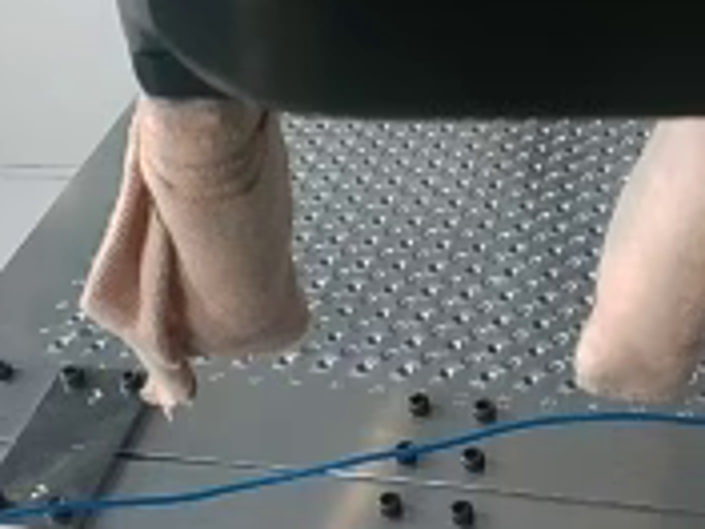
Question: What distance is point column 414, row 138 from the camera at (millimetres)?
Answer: 747 millimetres

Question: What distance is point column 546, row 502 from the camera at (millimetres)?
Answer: 502 millimetres

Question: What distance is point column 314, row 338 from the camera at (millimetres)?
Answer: 600 millimetres

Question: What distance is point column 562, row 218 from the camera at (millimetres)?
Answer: 665 millimetres

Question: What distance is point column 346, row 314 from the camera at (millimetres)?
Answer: 614 millimetres

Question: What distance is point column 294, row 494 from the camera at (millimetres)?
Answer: 520 millimetres

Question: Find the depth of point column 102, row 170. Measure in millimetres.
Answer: 749 millimetres

